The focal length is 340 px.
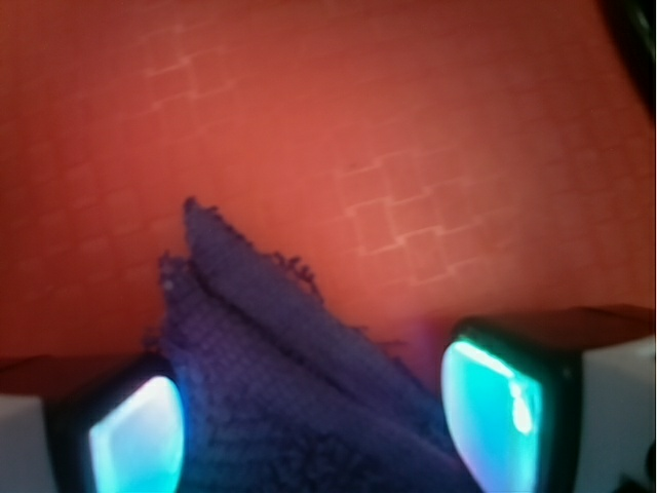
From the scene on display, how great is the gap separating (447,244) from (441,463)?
0.048 meters

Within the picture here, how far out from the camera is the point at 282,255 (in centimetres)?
7.7

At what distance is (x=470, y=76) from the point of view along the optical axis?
0.268ft

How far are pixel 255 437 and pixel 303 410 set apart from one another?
12 millimetres

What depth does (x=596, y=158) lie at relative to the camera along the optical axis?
0.081 meters

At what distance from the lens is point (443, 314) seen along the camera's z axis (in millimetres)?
77

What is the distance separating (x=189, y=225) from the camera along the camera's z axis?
77 millimetres

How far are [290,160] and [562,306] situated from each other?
0.074m

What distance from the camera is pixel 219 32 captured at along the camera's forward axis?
0.264ft

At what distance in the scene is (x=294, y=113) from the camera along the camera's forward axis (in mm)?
79

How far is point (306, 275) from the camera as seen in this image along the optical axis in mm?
77

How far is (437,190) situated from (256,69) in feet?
0.171

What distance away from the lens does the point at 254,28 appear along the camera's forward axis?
3.18 inches

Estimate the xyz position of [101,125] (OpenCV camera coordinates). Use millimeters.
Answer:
(-51, -30, 78)

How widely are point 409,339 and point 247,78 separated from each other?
0.236 ft

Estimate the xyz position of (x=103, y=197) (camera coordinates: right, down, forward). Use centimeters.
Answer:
(-4.9, -1.3, 7.7)

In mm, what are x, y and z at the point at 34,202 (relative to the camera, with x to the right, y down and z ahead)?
(-67, -12, 76)

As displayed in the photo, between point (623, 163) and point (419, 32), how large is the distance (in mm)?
64
